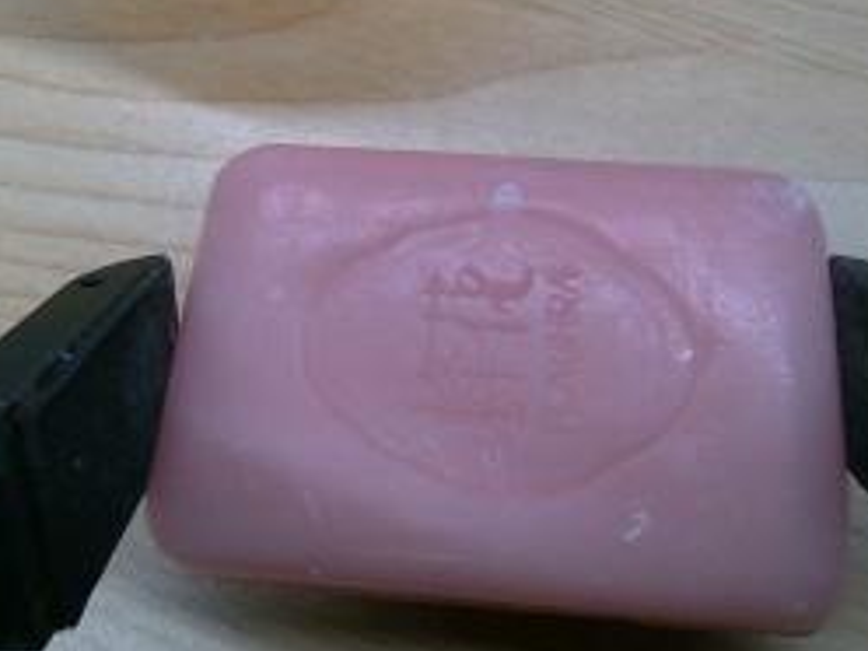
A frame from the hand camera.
lens-to-pink soap bar distance = 76 mm
the pink soap bar width (real) = 46 mm
length (the pink soap bar) = 69 mm
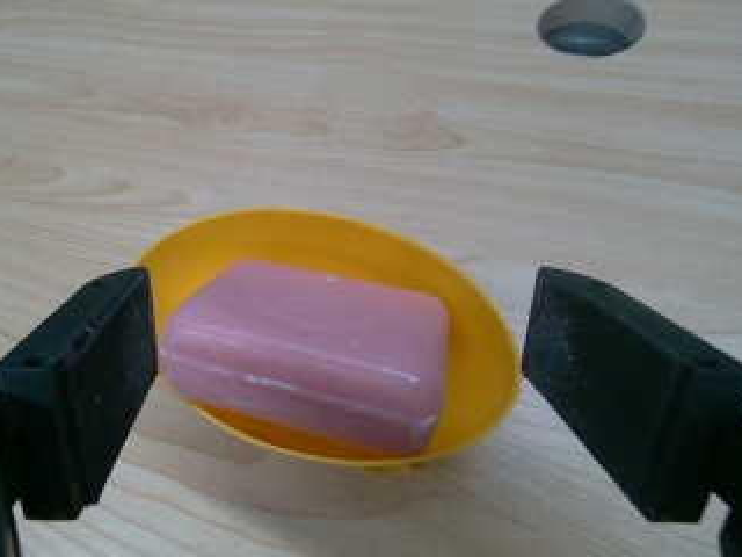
lens-to-pink soap distance = 131 mm
length (the pink soap) = 75 mm
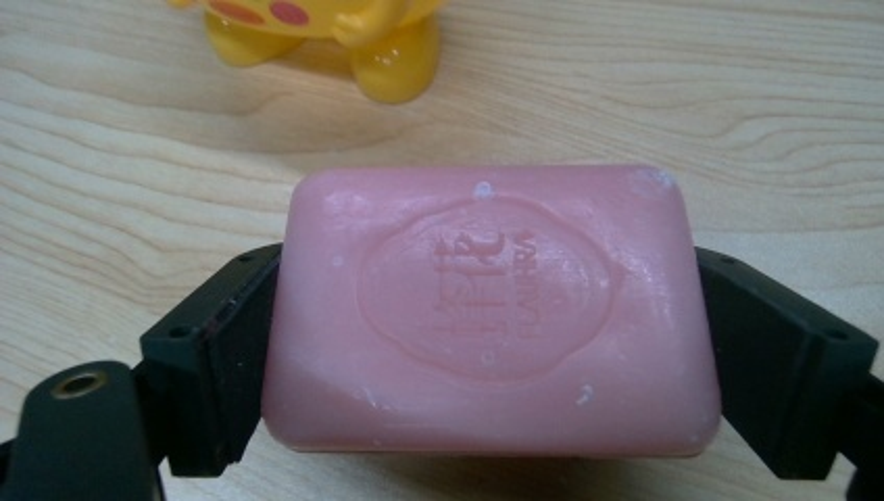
lens-to-pink soap bar distance = 74 mm
